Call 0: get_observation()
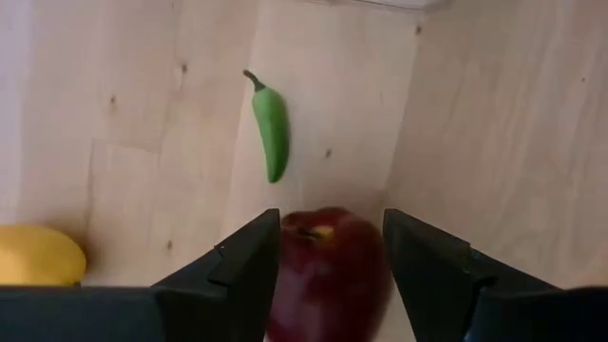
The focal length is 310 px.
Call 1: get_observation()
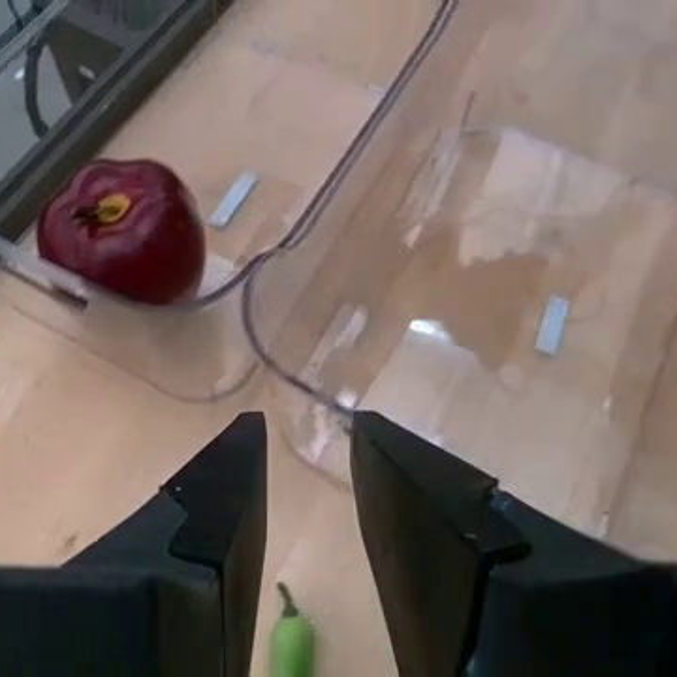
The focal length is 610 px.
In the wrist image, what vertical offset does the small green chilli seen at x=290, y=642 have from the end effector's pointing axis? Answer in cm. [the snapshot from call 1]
down: 13.4 cm
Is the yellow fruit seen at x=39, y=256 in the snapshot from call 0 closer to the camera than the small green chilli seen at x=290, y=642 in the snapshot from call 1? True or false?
true
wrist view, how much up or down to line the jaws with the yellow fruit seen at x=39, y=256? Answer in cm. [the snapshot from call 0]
down: 4.6 cm
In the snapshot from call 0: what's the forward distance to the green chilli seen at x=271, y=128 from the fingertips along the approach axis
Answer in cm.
about 7.8 cm
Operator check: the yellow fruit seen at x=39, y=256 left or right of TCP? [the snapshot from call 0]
left
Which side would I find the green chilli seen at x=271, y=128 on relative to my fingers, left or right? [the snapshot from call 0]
left
